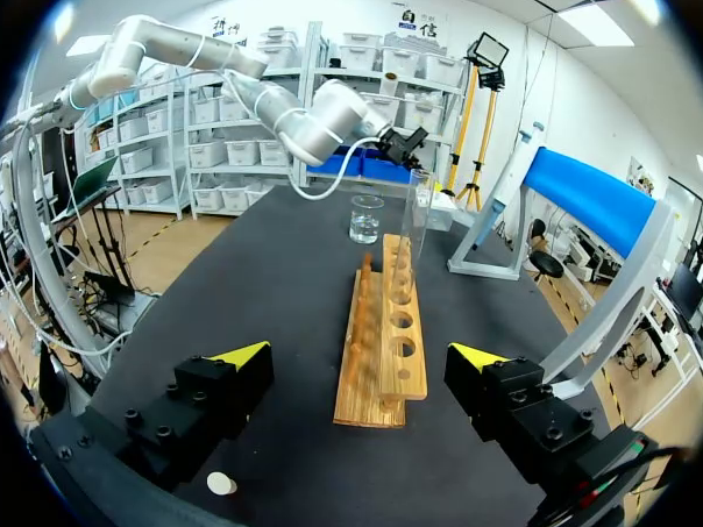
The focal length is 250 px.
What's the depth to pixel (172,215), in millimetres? About 2222 millimetres from the camera.
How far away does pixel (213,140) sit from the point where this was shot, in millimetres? The camera is 1991 millimetres from pixel (213,140).
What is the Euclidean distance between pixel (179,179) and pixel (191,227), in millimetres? The distance is about 691 millimetres.
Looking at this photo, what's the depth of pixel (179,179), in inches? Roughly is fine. Around 84 inches.
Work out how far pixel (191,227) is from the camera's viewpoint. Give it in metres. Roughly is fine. The camera is 2.02 metres from pixel (191,227).
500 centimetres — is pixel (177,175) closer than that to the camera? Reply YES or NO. YES.
